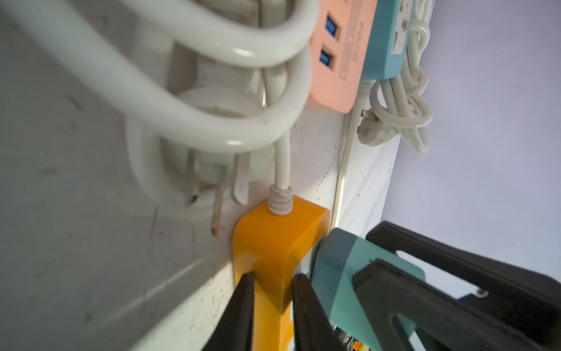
Relative to the gripper, the peach power strip seen at (342, 33) is on the right.
The camera sees the peach power strip seen at (342, 33) at a depth of 0.073 m.
